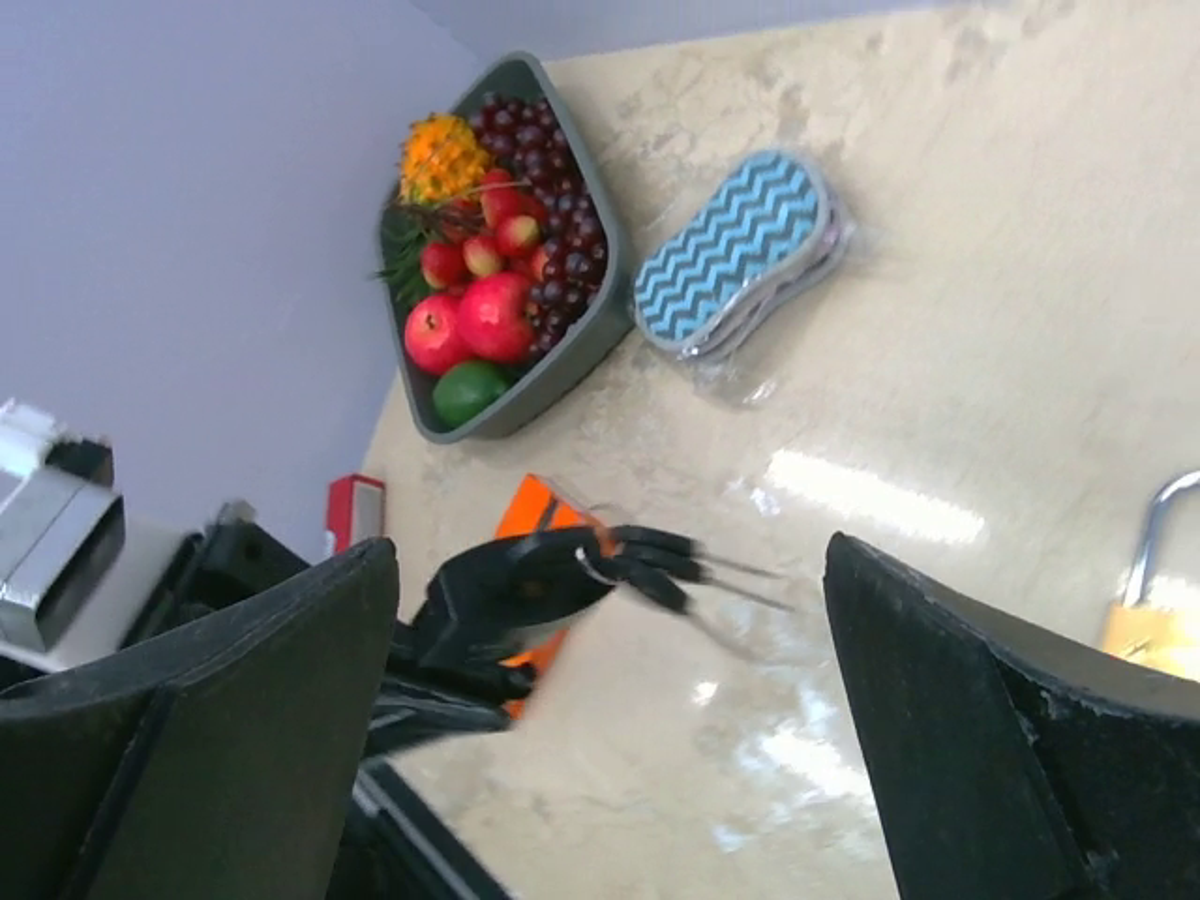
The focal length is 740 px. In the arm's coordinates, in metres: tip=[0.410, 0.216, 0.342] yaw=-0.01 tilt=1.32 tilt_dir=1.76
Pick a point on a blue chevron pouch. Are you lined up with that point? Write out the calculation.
Blue chevron pouch: at (741, 254)
Going straight down, the gripper lands at: (992, 670)
Offset right in the picture: about -0.090 m
Offset up in the picture: about 0.261 m
Picture right, in the arm's axes = (cos(yaw), sin(yaw)) = (cos(-0.01), sin(-0.01)) = (1.000, -0.010)
Picture up, in the arm's axes = (-sin(yaw), cos(yaw)) = (0.010, 1.000)
Move = offset right * picture right + offset up * picture up = -0.090 * (1.000, -0.010) + 0.261 * (0.010, 1.000) = (-0.087, 0.262) m
Goal = tip + move = (0.410, 0.216) + (-0.087, 0.262) = (0.323, 0.478) m
Distance to move = sqrt((-0.087)^2 + 0.262^2) = 0.276 m
Lined up (within 0.02 m)? 0.276 >= 0.02, so no
